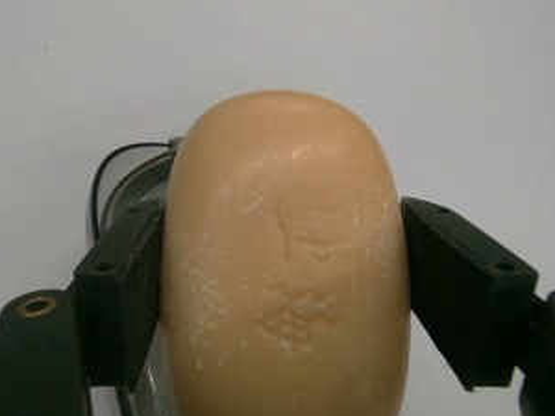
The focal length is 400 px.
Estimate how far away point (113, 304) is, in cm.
6.7
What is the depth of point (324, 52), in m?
0.27
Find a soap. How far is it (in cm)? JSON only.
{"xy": [285, 281], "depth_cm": 7.6}
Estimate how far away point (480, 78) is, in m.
0.28
